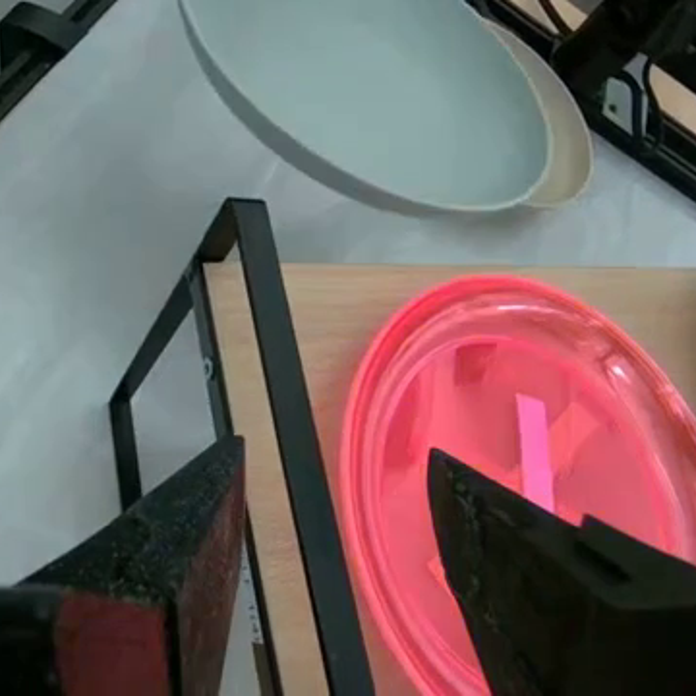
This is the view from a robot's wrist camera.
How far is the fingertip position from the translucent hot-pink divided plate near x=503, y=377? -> Looks like 0.132 metres.
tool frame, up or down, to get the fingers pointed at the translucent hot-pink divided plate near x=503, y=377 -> Shift down.
